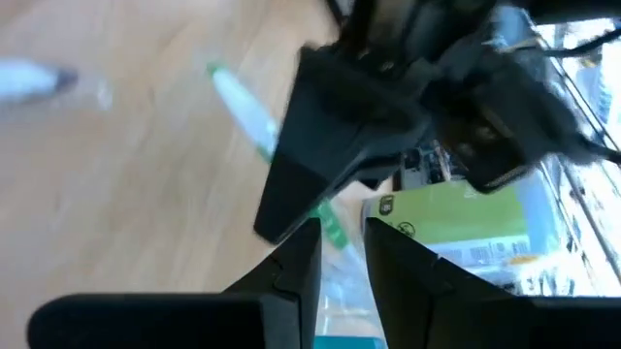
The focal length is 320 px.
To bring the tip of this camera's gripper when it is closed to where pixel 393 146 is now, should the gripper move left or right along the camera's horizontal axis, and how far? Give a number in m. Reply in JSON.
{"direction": "right", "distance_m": 0.023}

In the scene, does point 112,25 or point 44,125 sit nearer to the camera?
point 44,125

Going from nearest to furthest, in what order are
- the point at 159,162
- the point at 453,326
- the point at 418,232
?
the point at 453,326, the point at 159,162, the point at 418,232

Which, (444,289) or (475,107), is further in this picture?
(475,107)

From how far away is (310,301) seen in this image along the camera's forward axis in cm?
7.3

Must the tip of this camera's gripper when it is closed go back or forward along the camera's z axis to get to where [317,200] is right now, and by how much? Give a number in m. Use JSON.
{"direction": "forward", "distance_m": 0.023}

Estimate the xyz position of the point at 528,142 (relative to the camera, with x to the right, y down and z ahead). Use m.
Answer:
(0.098, -0.015, 0.142)

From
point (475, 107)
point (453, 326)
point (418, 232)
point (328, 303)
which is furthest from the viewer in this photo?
point (418, 232)

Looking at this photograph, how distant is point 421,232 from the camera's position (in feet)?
1.231

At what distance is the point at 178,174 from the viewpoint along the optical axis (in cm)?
17.9

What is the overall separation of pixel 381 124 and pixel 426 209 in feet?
0.947

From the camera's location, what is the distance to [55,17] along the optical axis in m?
0.136

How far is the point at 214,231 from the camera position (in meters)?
0.195

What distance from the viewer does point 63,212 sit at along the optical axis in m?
0.125

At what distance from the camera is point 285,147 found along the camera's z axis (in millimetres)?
133

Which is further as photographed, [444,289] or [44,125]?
[44,125]

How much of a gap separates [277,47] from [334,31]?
21.0 cm

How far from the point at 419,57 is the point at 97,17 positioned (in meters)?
0.154

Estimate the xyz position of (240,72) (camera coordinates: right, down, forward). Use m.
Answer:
(-0.057, -0.083, 0.250)

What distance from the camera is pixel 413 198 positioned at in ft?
1.331

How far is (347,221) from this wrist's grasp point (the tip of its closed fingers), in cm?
28.1

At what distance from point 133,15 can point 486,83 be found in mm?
188

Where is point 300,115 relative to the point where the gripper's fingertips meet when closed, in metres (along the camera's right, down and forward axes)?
(-0.016, -0.044, 0.024)

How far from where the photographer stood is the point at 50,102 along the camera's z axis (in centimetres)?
12.9

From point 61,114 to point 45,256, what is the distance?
5.8 centimetres

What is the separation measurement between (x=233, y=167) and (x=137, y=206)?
0.078m

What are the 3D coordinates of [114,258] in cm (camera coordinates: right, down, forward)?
(-8.8, 3.7, 13.9)
